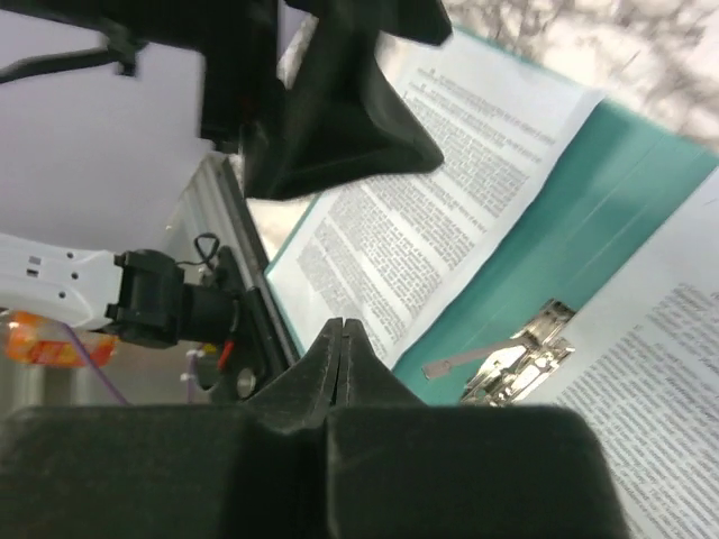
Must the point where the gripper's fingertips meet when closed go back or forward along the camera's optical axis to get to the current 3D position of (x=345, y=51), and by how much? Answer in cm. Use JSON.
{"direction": "back", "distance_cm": 3.2}

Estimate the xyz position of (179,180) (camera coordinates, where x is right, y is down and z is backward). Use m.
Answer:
(-0.289, -0.144, -0.692)

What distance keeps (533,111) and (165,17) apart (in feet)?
0.818

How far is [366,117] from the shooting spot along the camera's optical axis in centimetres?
15.1

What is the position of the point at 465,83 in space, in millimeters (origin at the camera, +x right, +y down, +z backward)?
(82, -149, -348)

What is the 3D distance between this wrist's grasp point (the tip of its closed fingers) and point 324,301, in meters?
0.263

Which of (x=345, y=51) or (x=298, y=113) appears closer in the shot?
(x=345, y=51)

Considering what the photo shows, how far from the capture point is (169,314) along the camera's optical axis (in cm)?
42.2

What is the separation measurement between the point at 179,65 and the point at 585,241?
0.548m

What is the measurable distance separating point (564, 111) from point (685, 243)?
0.114 m

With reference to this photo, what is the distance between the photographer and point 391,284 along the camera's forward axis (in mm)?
355

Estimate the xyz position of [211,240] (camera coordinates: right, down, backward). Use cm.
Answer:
(-20.4, -4.2, -59.7)

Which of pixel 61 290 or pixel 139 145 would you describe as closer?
pixel 61 290

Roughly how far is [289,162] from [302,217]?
12.17 inches

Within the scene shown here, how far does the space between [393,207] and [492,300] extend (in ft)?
0.411

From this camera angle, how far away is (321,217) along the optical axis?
1.446 feet

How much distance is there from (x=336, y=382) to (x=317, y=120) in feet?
0.301

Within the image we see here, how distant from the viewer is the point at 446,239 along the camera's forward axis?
32.8cm

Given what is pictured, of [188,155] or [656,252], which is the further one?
[188,155]

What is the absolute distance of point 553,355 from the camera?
253 millimetres

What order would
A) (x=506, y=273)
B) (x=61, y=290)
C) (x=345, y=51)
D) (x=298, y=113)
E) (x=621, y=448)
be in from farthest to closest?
(x=61, y=290) > (x=506, y=273) > (x=621, y=448) > (x=298, y=113) > (x=345, y=51)

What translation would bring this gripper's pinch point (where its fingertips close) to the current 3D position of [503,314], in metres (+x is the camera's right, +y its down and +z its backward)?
(0.097, 0.008, -0.135)

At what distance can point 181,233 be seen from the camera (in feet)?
2.246

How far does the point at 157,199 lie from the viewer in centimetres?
70.0

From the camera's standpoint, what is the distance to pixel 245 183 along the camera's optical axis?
162 mm

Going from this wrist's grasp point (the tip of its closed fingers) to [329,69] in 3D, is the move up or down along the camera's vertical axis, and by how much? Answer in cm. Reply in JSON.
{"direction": "up", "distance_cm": 7.6}

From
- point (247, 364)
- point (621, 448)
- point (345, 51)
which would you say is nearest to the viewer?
point (345, 51)
